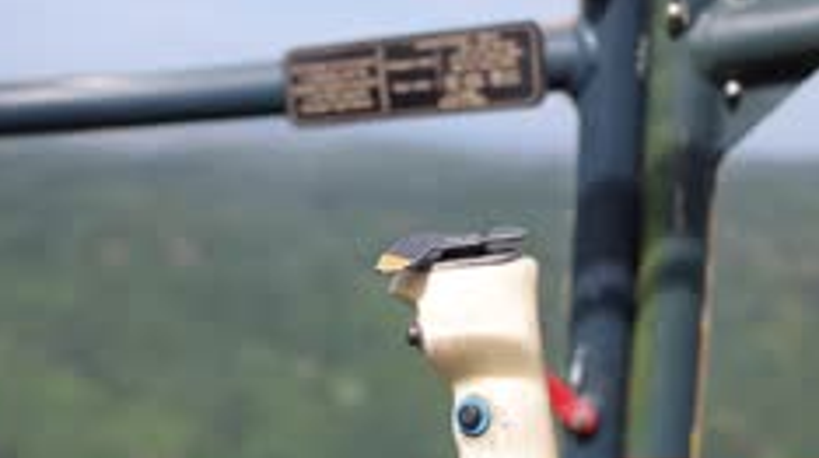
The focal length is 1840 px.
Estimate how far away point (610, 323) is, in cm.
91.5
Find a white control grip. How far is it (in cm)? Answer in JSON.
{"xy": [502, 456], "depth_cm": 56.1}
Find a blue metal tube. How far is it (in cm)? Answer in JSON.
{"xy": [127, 99], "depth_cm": 98.2}
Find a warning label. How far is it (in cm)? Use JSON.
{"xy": [418, 75], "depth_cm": 90.1}
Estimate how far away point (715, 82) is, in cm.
85.8
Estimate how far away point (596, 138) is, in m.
0.889
